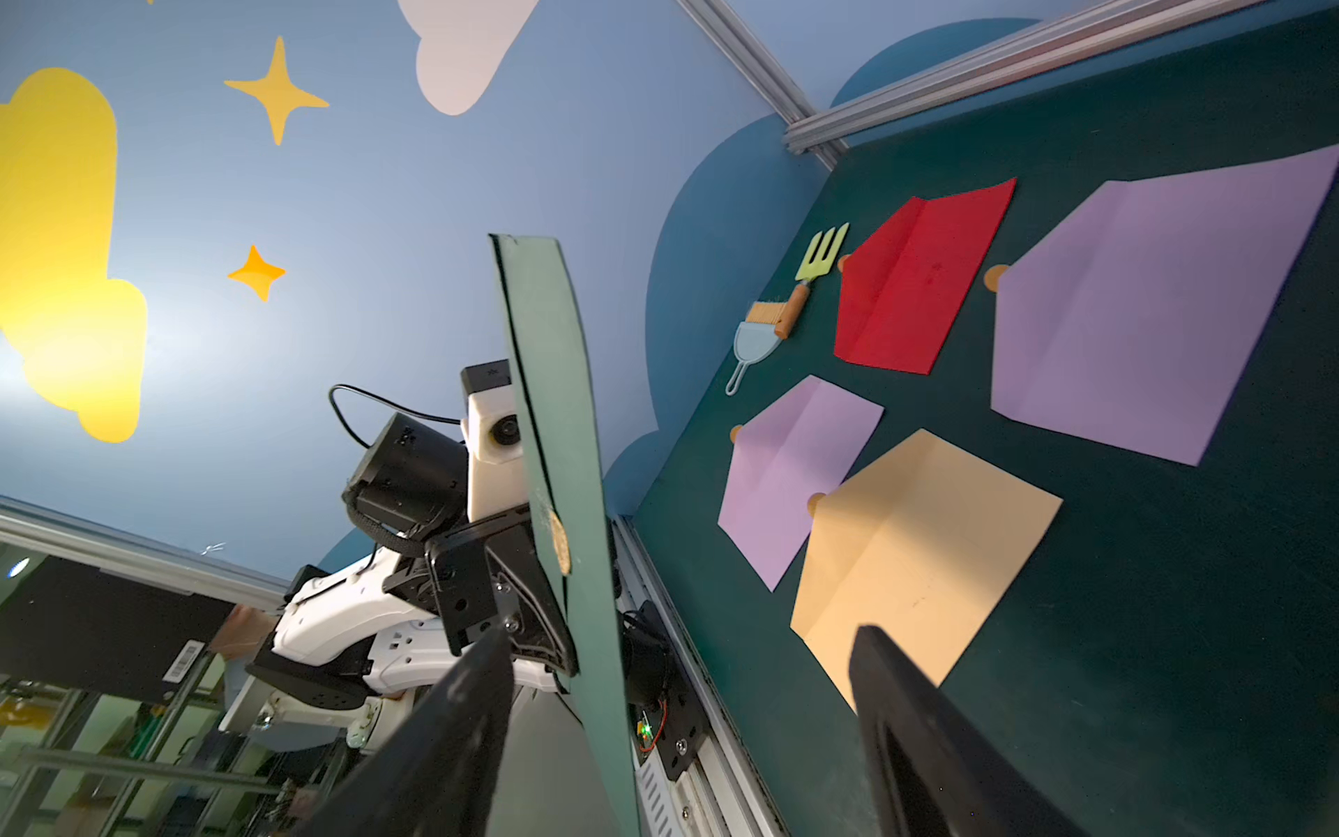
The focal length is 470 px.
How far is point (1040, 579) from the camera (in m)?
0.327
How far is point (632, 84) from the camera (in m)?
0.697
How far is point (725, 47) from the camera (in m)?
0.719
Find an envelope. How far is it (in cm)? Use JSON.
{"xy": [932, 527], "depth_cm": 40.4}
